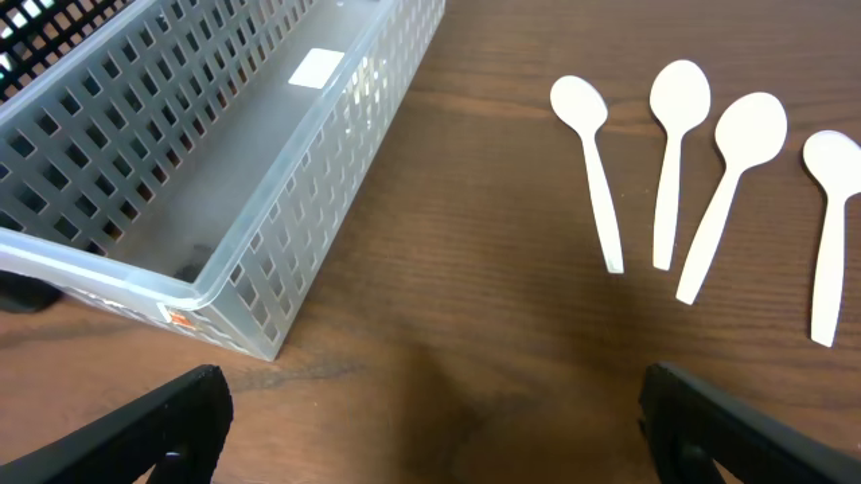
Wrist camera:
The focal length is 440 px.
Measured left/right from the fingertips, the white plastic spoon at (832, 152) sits 25 cm to the right.
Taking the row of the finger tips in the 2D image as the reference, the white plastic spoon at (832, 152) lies above it.
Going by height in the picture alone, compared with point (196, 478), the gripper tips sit higher.
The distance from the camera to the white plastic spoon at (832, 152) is 27 cm.
